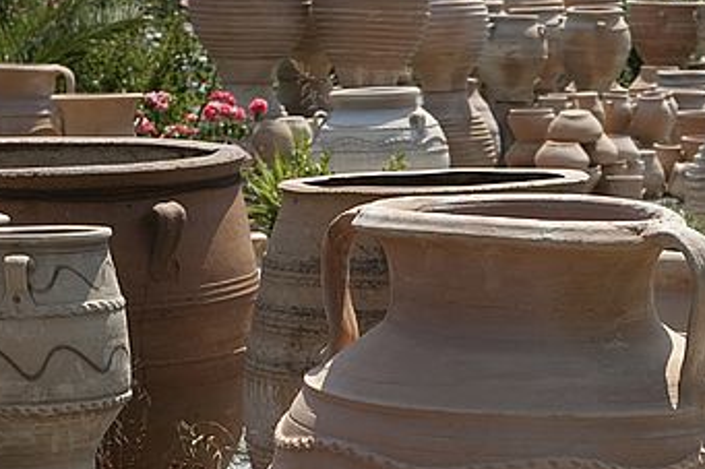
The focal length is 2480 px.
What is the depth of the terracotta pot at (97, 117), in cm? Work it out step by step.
Opposite edges: (52, 114), (138, 114)
Physical size ≈ 26.8 cm
Size in the image = 138 - 52 = 86 px
Distance = focal length × physical size / size in the image = 2480 × 26.8 / 86 = 772.8 cm
